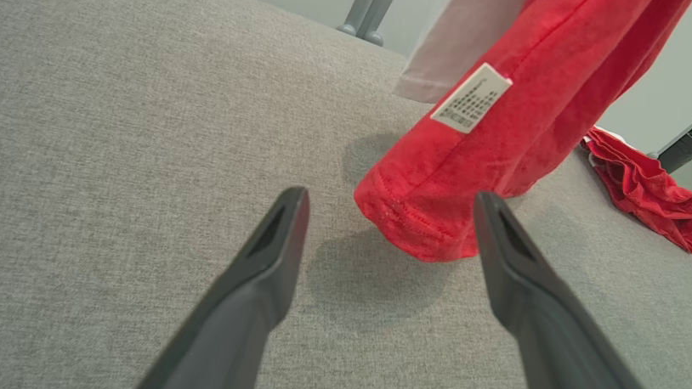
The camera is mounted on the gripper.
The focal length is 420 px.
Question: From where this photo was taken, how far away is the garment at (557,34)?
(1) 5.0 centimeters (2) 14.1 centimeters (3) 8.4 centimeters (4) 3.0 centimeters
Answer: 2

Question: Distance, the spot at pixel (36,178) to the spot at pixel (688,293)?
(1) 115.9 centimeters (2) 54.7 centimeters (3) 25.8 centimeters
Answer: 2

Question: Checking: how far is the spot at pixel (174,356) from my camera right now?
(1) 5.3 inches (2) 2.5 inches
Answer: 2

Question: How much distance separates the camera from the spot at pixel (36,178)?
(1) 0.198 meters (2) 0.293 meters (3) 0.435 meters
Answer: 1

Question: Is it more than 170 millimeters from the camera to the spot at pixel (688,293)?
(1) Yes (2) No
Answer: 1

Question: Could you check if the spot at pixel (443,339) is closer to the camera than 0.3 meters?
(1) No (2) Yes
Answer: 2

